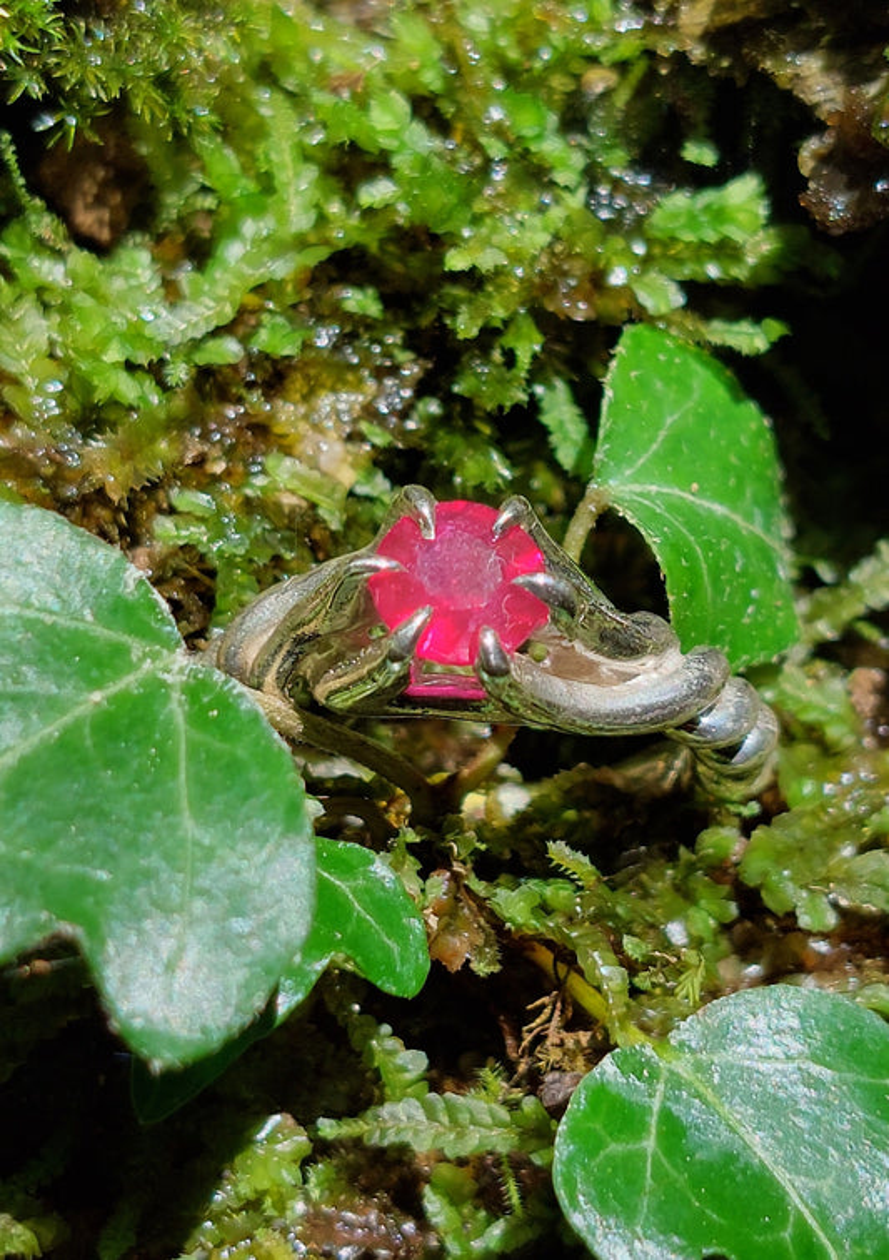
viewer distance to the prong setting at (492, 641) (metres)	0.064
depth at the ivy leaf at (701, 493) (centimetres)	8.3
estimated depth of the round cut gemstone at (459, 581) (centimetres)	6.6
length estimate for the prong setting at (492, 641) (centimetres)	2.0
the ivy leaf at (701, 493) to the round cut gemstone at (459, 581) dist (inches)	0.8
